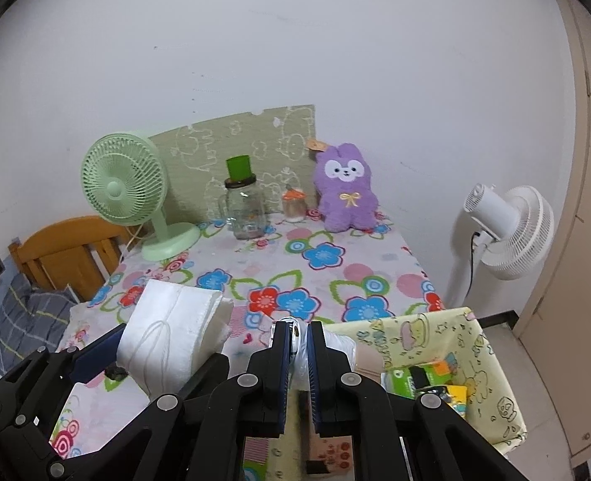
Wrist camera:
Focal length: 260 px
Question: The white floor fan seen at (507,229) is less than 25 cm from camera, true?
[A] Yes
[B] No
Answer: [B] No

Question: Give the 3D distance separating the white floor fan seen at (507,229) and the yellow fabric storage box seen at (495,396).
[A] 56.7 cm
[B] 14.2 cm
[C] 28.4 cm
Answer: [A] 56.7 cm

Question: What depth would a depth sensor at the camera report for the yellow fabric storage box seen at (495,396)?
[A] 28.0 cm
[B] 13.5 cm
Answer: [B] 13.5 cm

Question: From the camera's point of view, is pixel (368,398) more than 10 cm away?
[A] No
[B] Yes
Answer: [A] No

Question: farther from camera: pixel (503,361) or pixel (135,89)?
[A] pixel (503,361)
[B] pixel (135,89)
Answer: [A] pixel (503,361)

